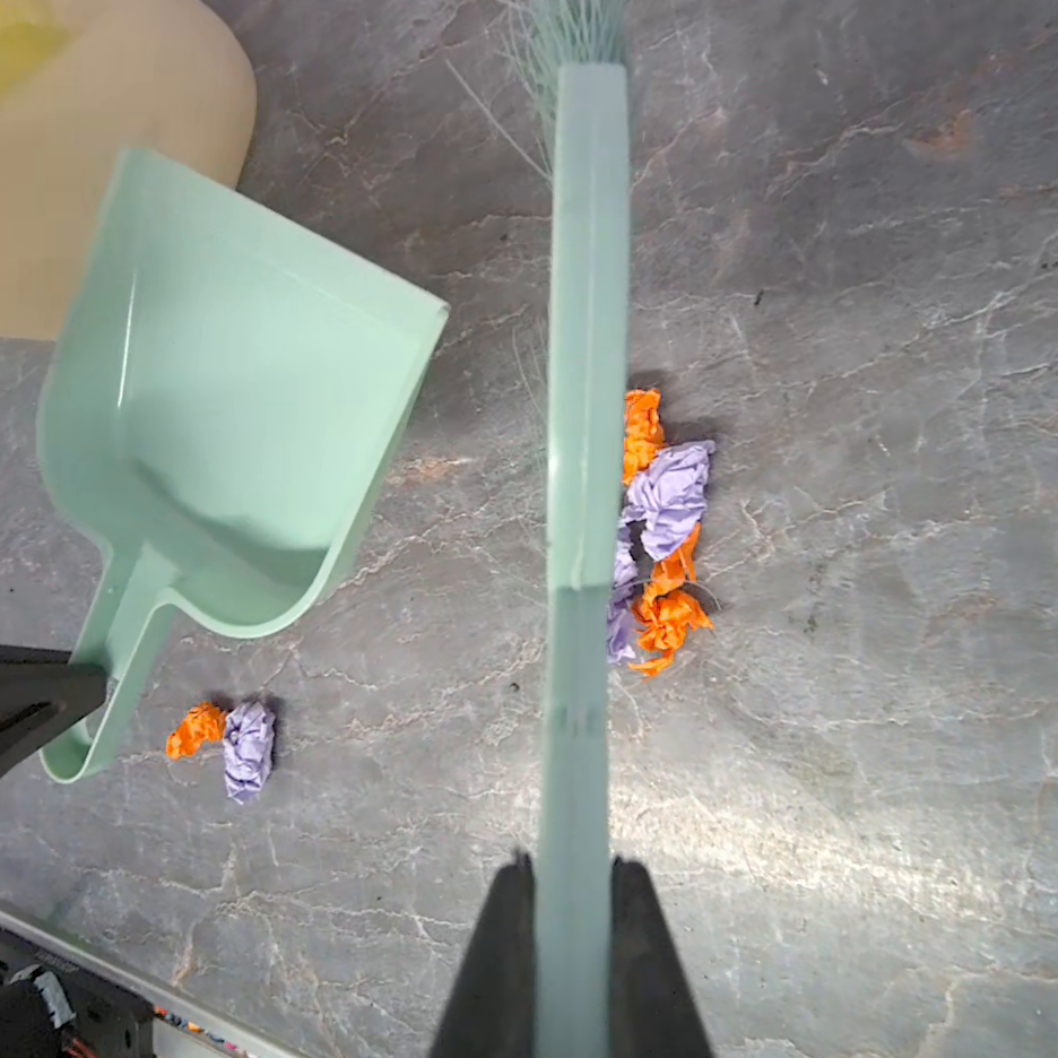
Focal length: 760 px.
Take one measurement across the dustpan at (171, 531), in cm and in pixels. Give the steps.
Real size ~ 19.9 cm
Opposite edges: (79, 777), (289, 222)
Size in the image = sqrt((289 - 79)**2 + (777 - 222)**2) = 593 px
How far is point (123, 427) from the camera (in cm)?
30.7
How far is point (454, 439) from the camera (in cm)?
35.3
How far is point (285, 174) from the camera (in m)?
0.401
